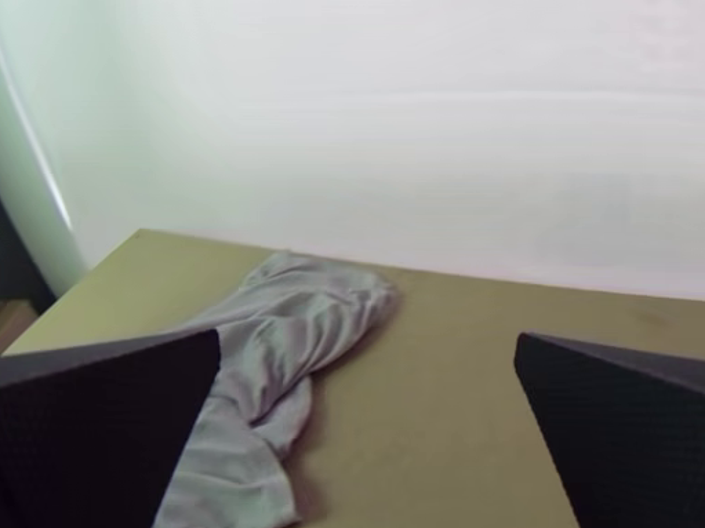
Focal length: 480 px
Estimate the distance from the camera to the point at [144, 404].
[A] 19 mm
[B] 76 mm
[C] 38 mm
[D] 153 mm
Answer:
[B]
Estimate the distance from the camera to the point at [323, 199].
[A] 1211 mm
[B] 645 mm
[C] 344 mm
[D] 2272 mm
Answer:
[B]
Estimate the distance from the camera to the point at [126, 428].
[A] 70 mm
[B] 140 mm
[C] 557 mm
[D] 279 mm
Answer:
[A]
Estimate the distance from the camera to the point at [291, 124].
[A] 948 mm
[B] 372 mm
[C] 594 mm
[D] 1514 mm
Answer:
[C]
